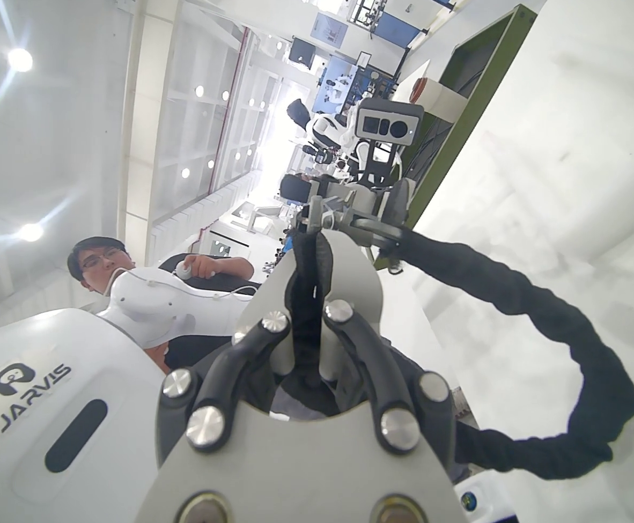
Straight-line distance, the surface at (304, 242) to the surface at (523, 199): 34.1 cm.
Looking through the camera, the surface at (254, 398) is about 7.8 cm away.
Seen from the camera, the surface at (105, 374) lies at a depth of 26.0 cm.
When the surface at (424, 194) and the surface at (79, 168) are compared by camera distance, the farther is the surface at (79, 168).
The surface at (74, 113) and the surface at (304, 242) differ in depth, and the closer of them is the surface at (304, 242).
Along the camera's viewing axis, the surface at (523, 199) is 32.4 cm out.
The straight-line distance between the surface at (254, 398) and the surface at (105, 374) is 28.9 cm.
